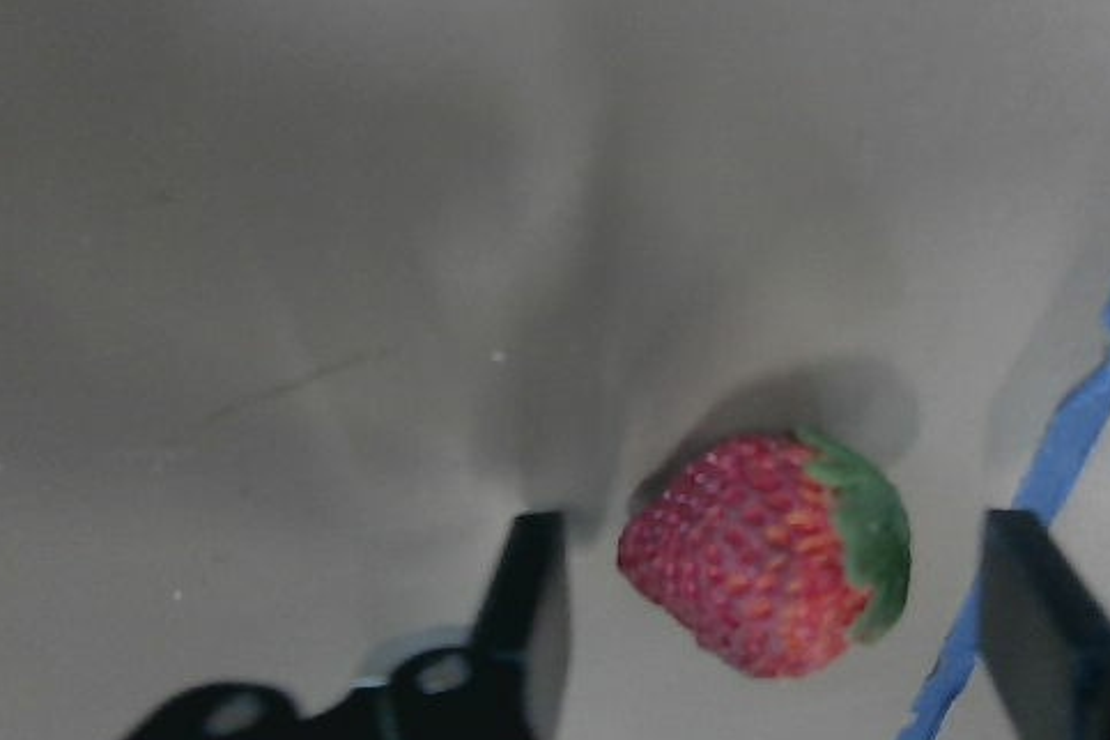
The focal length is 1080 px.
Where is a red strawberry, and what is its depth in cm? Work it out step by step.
Location: (775, 545)
Edge pixels: (691, 461), (865, 642)
Size in pixels = sqrt((865 - 691)**2 + (642 - 461)**2) = 251 px
Real size ~ 3.1 cm
Distance from the camera = focal length * real size / size in pixels = 1080 * 3.1 / 251 = 13.3 cm
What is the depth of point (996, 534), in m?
0.14
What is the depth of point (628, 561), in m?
0.15
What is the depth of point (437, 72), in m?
0.10
